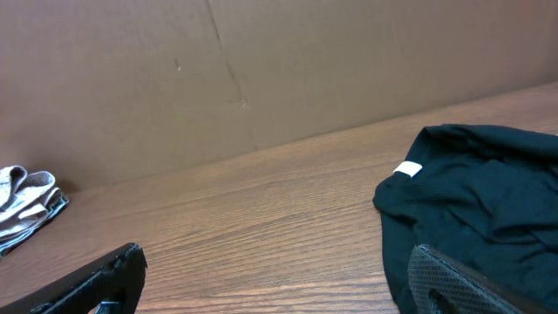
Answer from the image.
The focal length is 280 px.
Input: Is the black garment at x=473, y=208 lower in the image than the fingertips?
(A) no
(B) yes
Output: A
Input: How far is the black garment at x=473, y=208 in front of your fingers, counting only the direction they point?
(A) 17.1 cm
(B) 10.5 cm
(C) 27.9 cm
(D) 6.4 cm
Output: A
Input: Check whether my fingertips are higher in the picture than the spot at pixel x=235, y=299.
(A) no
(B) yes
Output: B
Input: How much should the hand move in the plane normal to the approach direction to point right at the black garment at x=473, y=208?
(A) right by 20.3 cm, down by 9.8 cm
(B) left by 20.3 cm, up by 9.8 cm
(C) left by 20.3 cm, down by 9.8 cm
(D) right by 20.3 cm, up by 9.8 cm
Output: A
